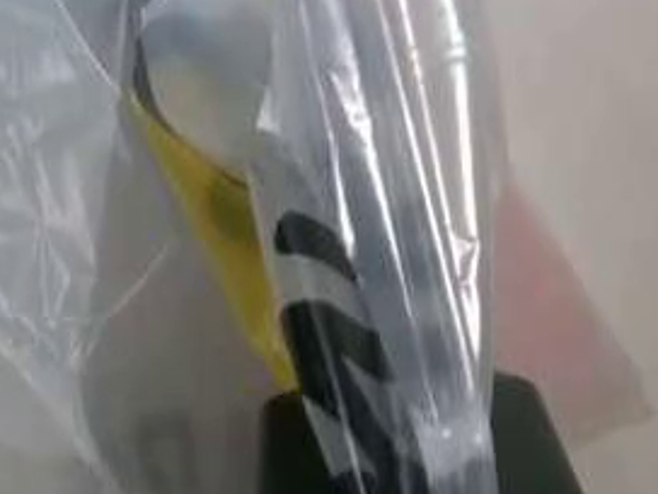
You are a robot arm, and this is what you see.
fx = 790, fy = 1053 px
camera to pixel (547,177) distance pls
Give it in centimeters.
35.2
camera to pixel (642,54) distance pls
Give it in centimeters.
33.9
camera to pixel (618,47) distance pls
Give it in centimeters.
33.7
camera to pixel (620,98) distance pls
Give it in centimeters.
34.4
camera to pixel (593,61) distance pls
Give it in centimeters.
33.8
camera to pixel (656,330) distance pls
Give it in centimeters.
37.8
